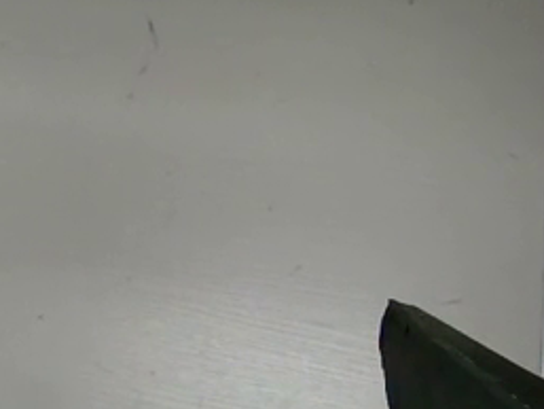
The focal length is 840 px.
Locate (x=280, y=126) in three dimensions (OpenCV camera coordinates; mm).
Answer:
(4, -49, 536)

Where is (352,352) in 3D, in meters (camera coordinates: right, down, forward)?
(0.044, 0.084, 0.482)

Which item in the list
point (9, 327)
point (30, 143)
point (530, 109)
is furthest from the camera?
point (530, 109)

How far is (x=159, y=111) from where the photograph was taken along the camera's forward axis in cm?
53.2

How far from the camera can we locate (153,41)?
0.552 metres

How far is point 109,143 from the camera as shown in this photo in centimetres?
51.9

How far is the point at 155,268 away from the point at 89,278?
0.039 metres

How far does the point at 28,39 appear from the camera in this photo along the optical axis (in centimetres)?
54.3

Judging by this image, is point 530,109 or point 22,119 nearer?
point 22,119

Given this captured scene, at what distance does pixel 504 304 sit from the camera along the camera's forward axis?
19.80 inches

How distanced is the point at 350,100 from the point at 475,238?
116 millimetres

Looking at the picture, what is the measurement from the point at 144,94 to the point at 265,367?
190 millimetres

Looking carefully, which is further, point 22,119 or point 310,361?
point 22,119

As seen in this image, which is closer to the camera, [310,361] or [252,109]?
[310,361]

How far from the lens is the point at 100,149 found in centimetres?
51.7

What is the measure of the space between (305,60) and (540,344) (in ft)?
0.741

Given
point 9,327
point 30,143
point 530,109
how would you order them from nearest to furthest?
1. point 9,327
2. point 30,143
3. point 530,109

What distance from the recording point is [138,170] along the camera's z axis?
1.684ft

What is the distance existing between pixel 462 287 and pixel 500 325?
3.0 cm

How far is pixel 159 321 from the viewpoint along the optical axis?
477 millimetres

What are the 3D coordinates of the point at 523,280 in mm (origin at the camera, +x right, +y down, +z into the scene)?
(146, 45, 510)

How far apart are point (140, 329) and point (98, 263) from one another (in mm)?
47

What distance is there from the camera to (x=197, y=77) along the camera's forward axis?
0.544m
